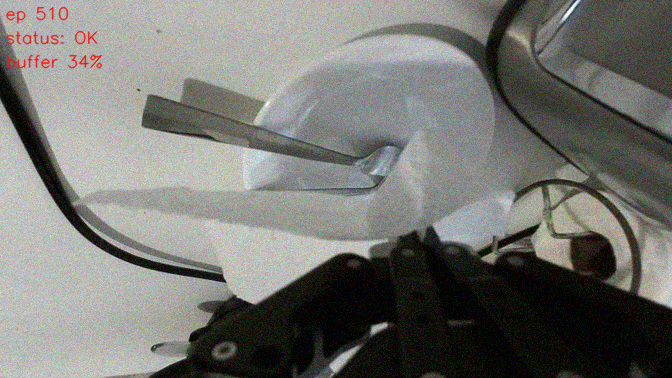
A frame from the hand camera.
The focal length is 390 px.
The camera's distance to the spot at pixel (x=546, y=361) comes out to 0.073 m.
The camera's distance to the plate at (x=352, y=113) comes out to 0.235 m.
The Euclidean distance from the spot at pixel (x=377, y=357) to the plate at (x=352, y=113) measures 0.172 m.
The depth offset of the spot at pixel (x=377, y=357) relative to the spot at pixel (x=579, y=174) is -0.254 m.
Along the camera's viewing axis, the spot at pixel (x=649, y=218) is 0.291 m out.
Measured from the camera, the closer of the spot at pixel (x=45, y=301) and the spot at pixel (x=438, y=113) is the spot at pixel (x=438, y=113).
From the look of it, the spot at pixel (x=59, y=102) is 0.195 m from the camera.
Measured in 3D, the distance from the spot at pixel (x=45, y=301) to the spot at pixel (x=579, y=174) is 0.448 m.
